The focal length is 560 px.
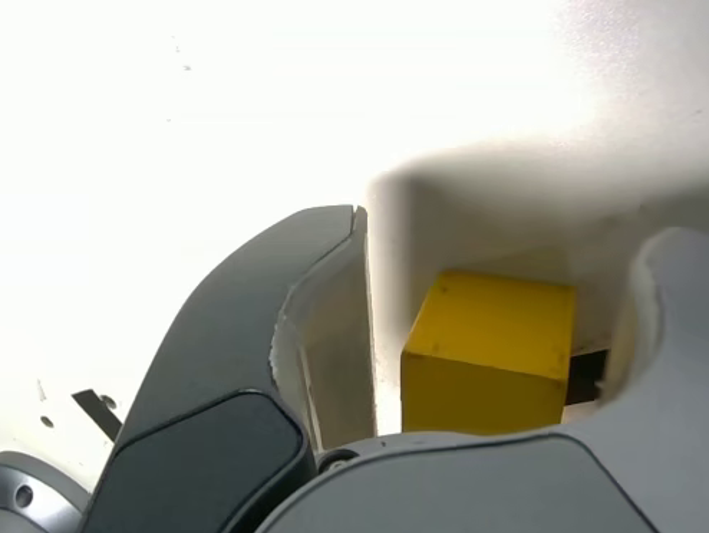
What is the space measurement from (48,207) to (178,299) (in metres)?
0.063

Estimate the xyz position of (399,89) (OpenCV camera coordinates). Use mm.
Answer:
(12, -47, 147)

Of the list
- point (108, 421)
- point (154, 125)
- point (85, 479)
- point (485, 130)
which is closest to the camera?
point (485, 130)

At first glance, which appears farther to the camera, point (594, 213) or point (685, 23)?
point (594, 213)

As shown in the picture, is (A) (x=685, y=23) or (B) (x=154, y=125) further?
(B) (x=154, y=125)

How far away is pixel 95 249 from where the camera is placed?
0.734 feet

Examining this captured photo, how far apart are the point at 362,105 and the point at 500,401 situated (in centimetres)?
8.6

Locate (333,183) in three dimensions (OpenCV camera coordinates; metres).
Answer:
(-0.006, -0.025, 0.169)

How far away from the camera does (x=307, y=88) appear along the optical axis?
0.156 m

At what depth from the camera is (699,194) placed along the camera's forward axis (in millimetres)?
134

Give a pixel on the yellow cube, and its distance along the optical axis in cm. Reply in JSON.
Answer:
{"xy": [485, 351], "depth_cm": 13.9}

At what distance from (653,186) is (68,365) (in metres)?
0.265

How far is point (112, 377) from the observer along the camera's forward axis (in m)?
0.268

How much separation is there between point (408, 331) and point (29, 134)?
0.505 ft

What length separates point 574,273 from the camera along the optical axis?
0.514 feet

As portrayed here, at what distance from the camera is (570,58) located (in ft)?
0.423

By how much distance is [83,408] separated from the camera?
0.293 metres

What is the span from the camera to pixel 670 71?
0.123 meters
